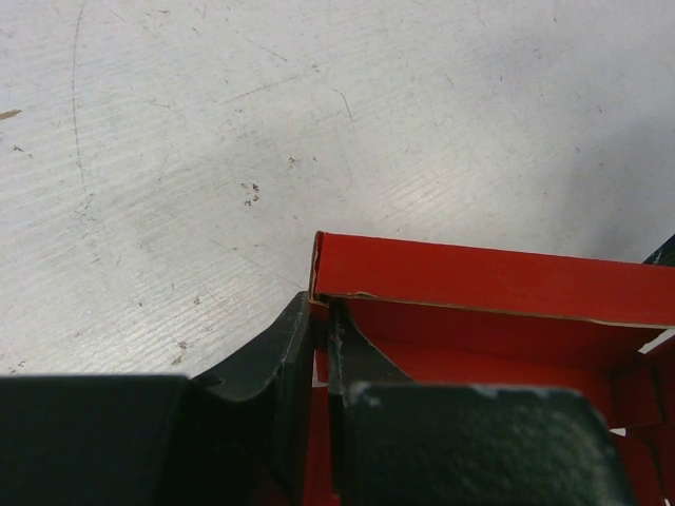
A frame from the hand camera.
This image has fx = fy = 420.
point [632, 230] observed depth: 246 mm.
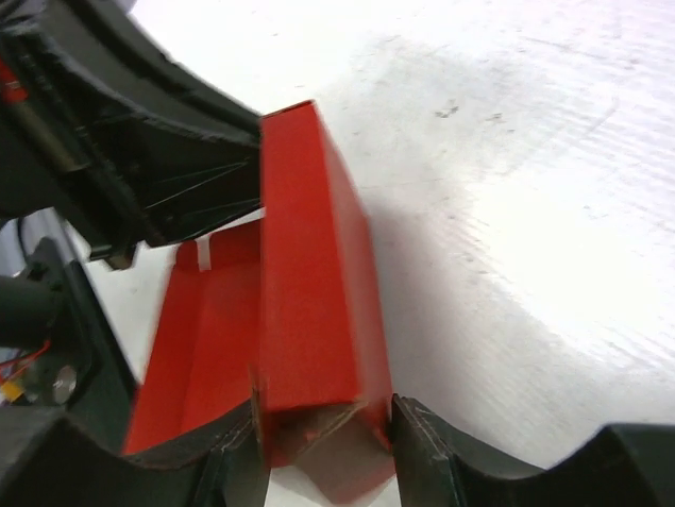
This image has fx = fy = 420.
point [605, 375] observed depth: 150 mm.
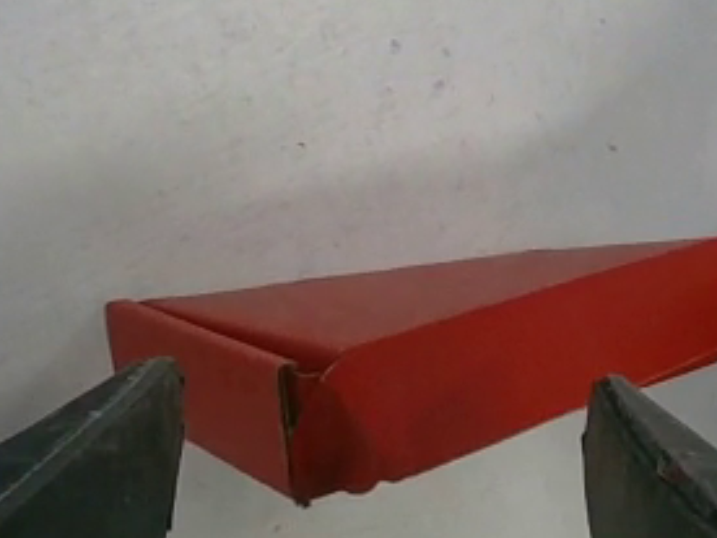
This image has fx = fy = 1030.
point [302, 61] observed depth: 259 mm.
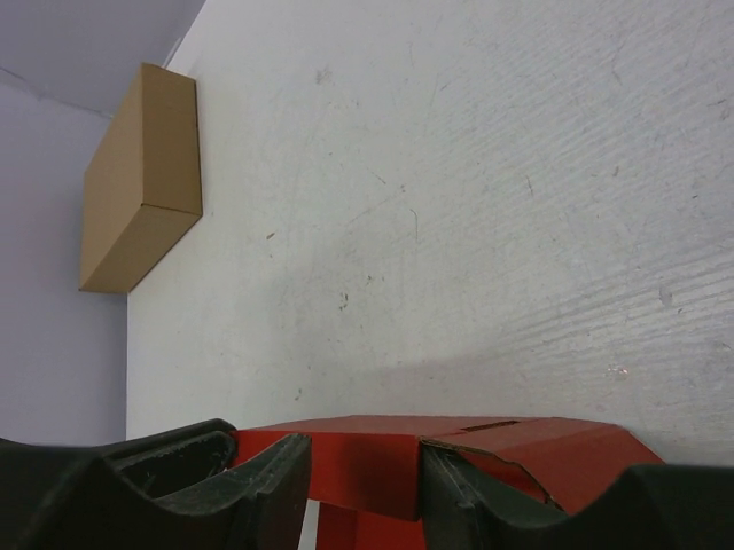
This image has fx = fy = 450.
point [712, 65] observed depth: 152 mm.
